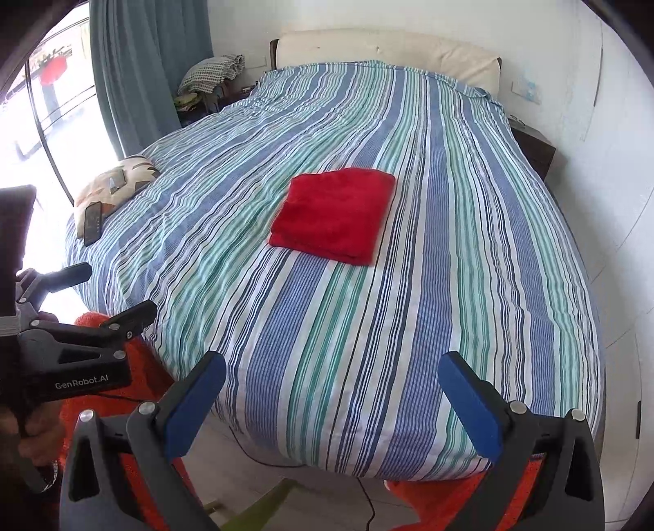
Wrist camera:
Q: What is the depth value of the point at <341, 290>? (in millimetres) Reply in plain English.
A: The distance from the camera to the point at <341, 290> is 368 millimetres.
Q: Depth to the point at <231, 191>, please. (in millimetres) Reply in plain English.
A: The point at <231, 191> is at a depth of 560 millimetres.
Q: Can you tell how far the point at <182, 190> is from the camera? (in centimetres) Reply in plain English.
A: In camera coordinates, the point at <182, 190> has a depth of 59.7 centimetres.
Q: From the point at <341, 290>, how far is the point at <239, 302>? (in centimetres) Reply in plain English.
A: The direct distance between the point at <341, 290> and the point at <239, 302> works out to 15.8 centimetres.
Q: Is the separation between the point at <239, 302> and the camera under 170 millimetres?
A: no
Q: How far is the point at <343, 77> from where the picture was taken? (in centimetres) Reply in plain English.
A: From the viewpoint of this photo, the point at <343, 77> is 117.5 centimetres away.
